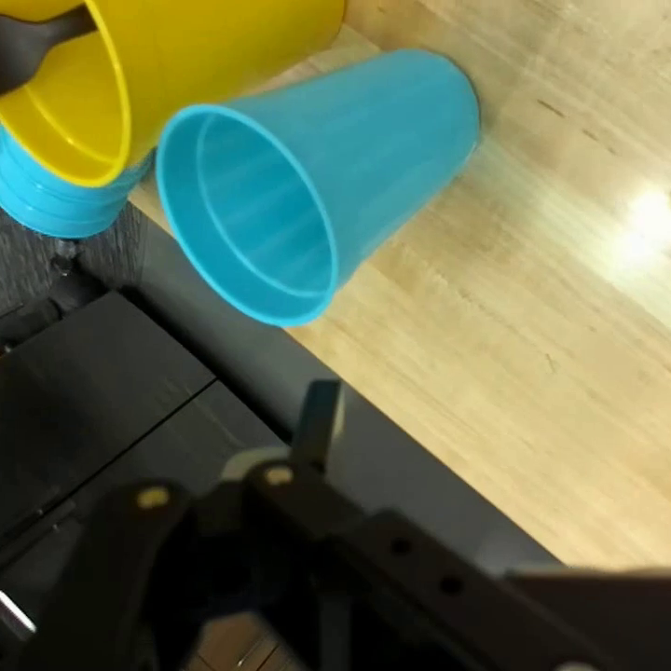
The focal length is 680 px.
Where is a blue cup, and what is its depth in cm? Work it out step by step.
Pixel: (398, 157)
Endpoints: (300, 82), (353, 273)
Size in the image = √((353 - 300)² + (273 - 82)²) = 198 px
Physical size ≈ 6.3 cm
Distance from the camera = focal length · physical size / size in the image = 680 · 6.3 / 198 = 21.6 cm
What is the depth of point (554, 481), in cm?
37.8
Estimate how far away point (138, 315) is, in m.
2.391
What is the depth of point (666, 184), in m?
0.256
